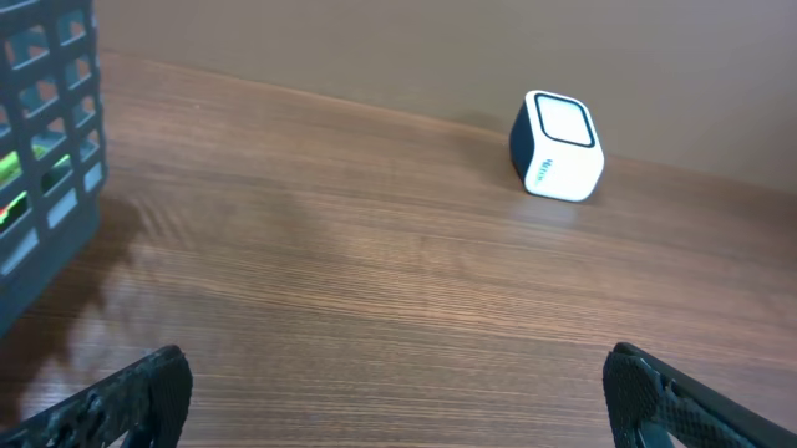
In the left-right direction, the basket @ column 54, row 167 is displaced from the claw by 19.3 cm left.
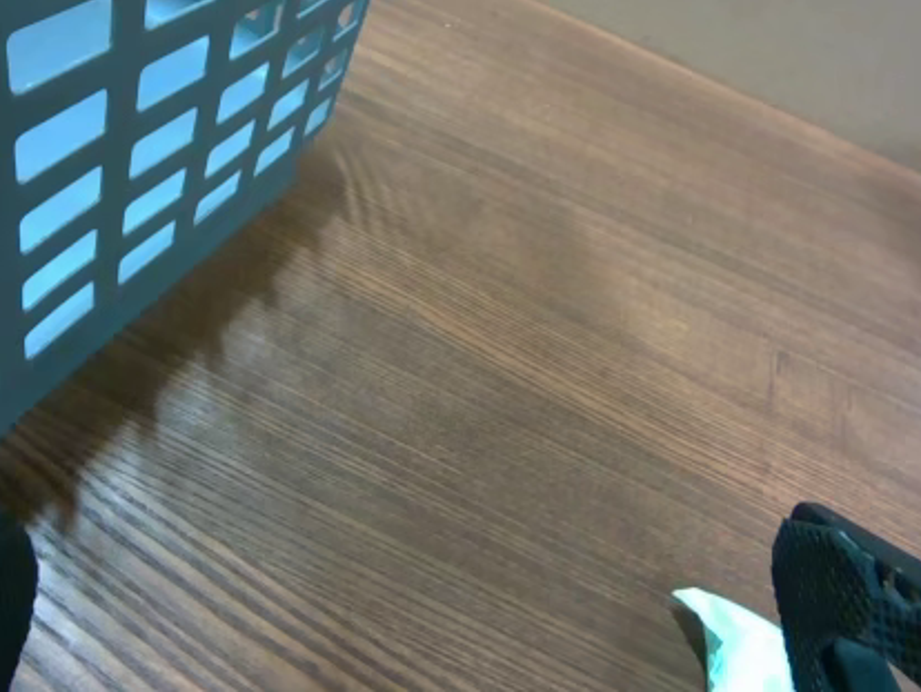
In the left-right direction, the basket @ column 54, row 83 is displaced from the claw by 6.9 cm left.
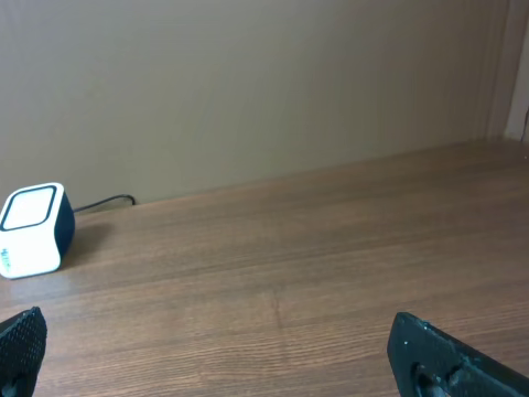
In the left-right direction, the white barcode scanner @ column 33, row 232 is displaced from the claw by 24.6 cm left.
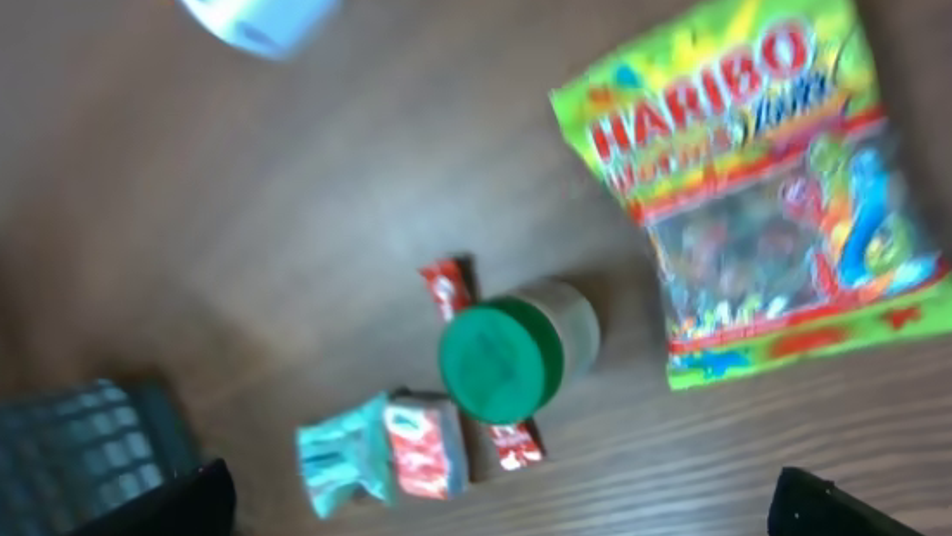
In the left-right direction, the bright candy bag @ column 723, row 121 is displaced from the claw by 10.4 cm right.
